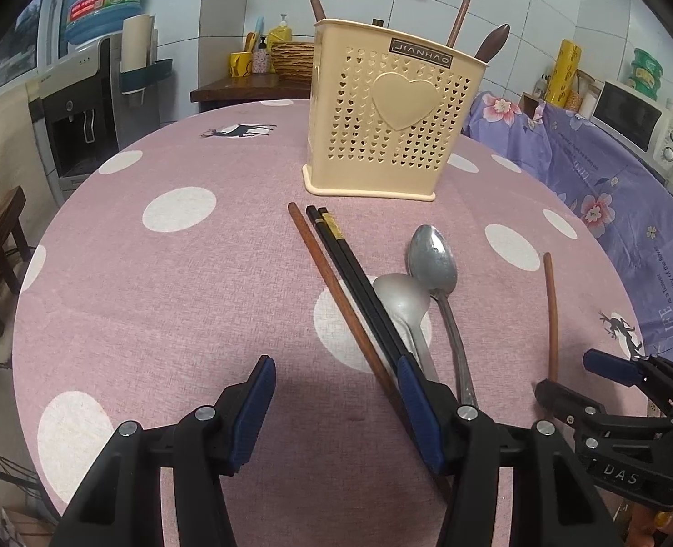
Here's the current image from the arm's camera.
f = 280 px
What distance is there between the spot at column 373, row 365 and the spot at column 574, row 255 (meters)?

0.330 m.

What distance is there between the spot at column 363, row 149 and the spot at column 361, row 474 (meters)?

0.233 m.

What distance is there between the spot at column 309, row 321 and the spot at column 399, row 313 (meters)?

0.055 m.

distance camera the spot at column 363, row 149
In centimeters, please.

22.4 cm.

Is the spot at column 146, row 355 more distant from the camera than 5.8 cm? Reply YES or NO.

YES.

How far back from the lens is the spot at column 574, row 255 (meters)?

0.269 m.

